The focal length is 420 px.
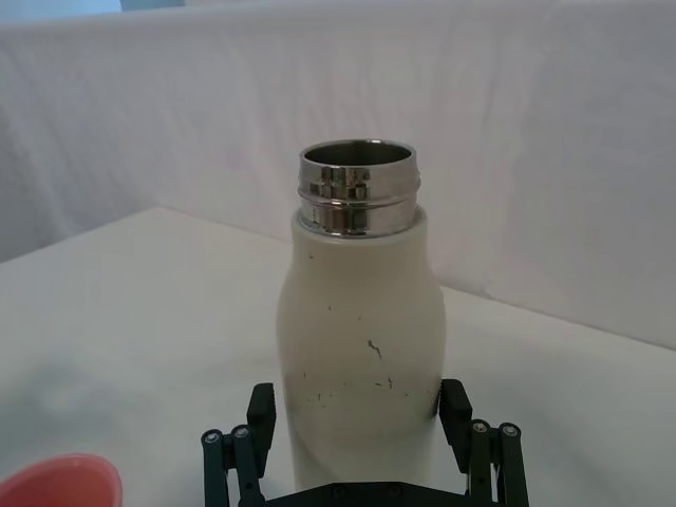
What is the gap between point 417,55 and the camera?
0.410 metres

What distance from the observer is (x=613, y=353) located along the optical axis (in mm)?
396

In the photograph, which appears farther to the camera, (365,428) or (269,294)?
(269,294)

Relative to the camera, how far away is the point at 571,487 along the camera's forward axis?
0.278 m

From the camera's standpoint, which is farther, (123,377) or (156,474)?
(123,377)

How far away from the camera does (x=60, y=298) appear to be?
0.536 metres

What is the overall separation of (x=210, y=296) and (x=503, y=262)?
0.352 meters

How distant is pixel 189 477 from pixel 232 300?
24.7 cm

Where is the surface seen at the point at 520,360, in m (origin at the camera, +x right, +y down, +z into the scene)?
(0.170, 0.096, 0.393)

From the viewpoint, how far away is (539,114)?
37.3 centimetres

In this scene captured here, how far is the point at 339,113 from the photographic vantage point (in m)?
0.484

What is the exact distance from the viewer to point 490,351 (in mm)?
408

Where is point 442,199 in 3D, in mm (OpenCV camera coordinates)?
(111, -67, 457)

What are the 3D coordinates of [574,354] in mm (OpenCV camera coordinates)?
(224, 91, 397)

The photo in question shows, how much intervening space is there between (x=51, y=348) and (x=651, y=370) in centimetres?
59.4

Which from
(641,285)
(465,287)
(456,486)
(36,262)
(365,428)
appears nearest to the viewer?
(365,428)

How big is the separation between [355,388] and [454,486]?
186 mm

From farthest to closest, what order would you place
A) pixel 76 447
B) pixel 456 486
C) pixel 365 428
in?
pixel 76 447 > pixel 456 486 > pixel 365 428

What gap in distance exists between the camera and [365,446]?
0.168 meters

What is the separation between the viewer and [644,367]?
37.8 centimetres

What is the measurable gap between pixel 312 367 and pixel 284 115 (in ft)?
1.453

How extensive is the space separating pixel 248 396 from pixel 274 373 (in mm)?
35

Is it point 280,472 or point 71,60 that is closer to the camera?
point 280,472
